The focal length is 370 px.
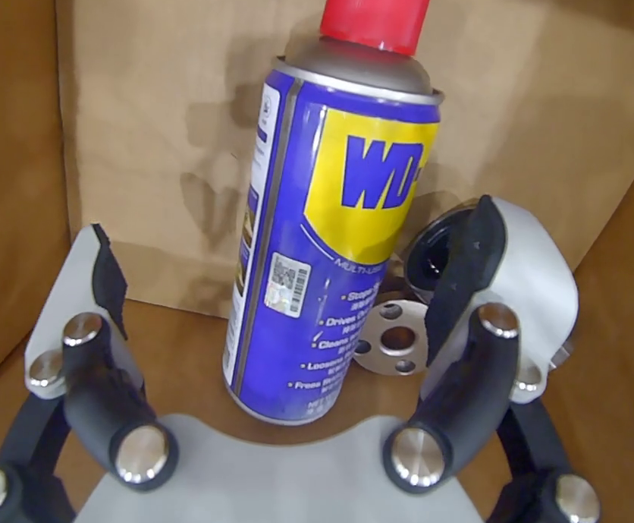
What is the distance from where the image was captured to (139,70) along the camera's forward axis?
0.15 m

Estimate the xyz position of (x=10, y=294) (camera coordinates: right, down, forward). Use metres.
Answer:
(-0.145, 0.017, 0.161)

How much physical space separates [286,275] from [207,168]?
0.08 metres

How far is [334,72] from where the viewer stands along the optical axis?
0.10 meters

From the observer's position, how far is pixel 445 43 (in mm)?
144

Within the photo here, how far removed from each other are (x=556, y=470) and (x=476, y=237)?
0.05m

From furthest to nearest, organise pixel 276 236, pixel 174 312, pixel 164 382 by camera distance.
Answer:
pixel 174 312 → pixel 164 382 → pixel 276 236

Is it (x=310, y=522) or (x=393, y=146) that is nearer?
(x=310, y=522)

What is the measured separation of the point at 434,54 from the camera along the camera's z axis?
147 millimetres

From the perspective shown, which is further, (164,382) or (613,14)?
(164,382)

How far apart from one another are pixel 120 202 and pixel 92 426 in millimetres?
149

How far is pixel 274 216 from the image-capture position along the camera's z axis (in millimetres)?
124

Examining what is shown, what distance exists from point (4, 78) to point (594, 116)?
25.4 centimetres

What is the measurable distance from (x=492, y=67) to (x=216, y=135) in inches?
5.13

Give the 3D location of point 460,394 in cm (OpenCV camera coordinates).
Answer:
(2.6, 2.5, 7.2)

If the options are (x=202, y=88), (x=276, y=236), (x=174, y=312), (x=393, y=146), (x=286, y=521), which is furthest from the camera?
(x=174, y=312)

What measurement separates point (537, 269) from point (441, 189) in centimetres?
10.6

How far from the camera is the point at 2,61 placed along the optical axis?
0.12m

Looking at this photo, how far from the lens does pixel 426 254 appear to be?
18.4cm

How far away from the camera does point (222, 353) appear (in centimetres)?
21.3

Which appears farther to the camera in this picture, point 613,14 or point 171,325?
point 171,325

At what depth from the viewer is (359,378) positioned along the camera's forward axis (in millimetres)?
223

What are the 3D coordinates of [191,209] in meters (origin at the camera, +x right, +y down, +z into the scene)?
(-0.069, -0.028, 0.189)
